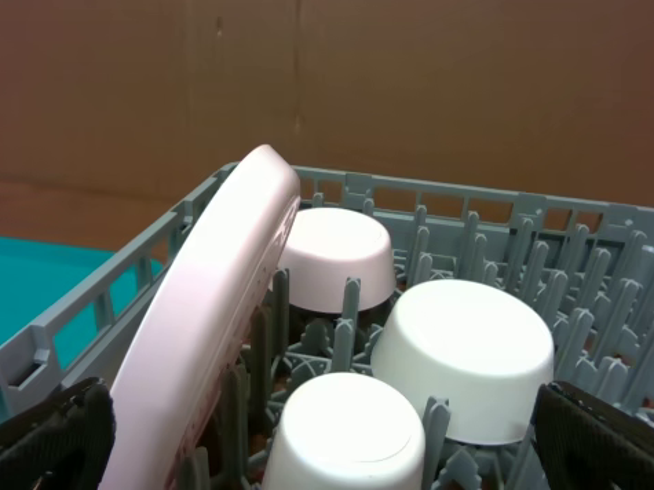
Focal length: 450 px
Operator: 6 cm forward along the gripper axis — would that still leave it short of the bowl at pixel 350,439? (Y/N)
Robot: N
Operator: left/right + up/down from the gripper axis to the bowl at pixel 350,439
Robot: 1.0 cm right and 6.2 cm down
